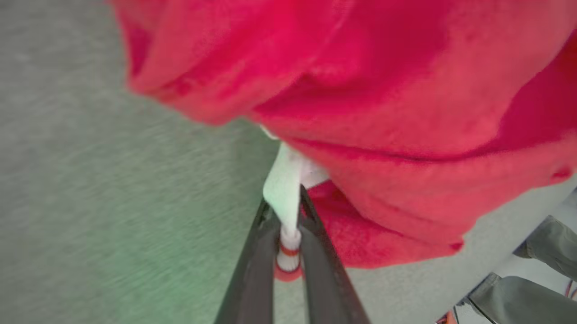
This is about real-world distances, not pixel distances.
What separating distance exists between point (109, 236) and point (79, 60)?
0.076m

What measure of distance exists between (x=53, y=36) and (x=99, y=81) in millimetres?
26

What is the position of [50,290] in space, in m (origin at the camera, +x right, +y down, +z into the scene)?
(-0.107, 0.060, 0.091)

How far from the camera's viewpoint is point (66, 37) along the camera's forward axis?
0.280ft

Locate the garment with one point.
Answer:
(361,89)

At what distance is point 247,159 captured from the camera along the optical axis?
0.104 m

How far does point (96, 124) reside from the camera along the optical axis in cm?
9.0

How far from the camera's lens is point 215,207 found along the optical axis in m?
0.103

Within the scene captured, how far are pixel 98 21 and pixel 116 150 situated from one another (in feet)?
0.177

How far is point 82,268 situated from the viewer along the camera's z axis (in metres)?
0.094

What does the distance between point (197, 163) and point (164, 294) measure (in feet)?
0.216

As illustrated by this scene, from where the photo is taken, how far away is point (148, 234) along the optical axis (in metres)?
0.098

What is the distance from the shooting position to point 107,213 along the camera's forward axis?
94 mm

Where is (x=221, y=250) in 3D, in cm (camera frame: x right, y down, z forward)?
(-3.2, 4.6, 10.6)

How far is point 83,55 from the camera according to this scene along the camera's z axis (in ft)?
0.285
